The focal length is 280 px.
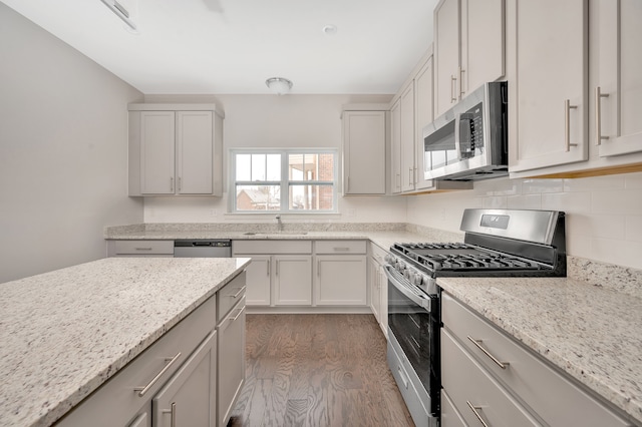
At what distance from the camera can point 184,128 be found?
3.48 metres

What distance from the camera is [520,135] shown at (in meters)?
1.25

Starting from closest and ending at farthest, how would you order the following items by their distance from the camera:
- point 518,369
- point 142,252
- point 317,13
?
point 518,369 < point 317,13 < point 142,252

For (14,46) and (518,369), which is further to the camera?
(14,46)

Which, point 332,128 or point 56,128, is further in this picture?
point 332,128

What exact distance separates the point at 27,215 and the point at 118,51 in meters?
1.70

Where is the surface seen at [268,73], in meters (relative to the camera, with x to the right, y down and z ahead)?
(-0.59, -1.57, 3.19)

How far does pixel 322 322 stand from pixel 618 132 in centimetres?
276

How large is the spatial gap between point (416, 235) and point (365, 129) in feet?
4.57

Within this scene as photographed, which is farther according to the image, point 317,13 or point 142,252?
point 142,252

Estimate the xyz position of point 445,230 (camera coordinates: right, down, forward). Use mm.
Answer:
(1162, 154, 2645)

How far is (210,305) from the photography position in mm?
1213

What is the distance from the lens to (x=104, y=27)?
2.41m

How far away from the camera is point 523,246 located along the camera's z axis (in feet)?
5.02

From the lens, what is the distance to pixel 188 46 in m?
2.65

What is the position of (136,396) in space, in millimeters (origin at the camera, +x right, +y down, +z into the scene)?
(-470, 468, 726)

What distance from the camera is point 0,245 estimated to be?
2119 millimetres

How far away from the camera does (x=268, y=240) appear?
10.5 ft

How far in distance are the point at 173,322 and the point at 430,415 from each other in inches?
51.0

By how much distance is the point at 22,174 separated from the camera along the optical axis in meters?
2.26

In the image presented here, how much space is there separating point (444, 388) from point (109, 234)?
3.51m

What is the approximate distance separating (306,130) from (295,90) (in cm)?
51

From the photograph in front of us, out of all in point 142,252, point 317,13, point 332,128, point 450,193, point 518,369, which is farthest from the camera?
point 332,128
